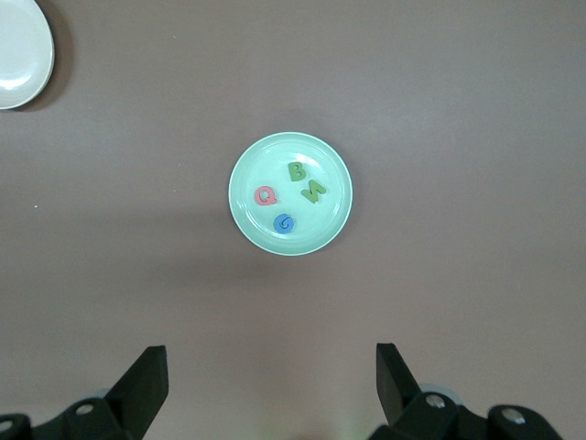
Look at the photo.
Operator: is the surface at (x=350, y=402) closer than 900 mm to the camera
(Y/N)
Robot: Y.
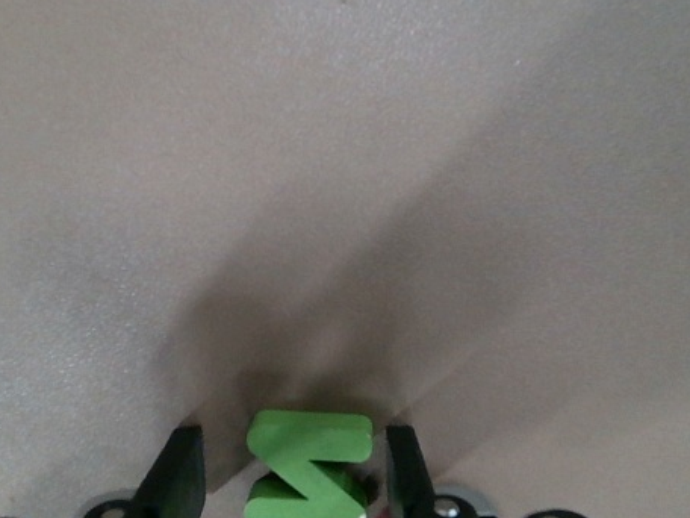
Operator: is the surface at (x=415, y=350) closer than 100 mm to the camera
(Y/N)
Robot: N.
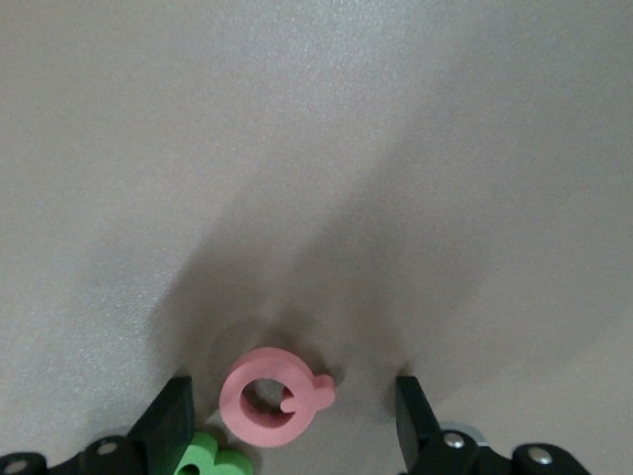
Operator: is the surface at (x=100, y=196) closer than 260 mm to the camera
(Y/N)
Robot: Y.
